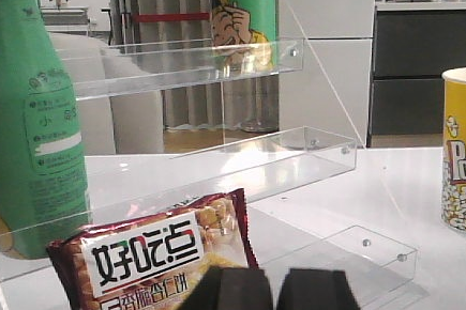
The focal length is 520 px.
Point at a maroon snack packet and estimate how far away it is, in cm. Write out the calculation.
Location: (128, 272)
Opposite edges: (71, 306), (251, 251)
Span in the image = sqrt((251 - 71)**2 + (306 - 251)**2) = 188 px
Actual span ~ 13.2 cm
Depth = focal length * actual span / span in the image = 520 * 13.2 / 188 = 36.5 cm
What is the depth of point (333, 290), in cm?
10.5
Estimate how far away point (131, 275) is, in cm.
33.5
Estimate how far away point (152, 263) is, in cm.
34.4
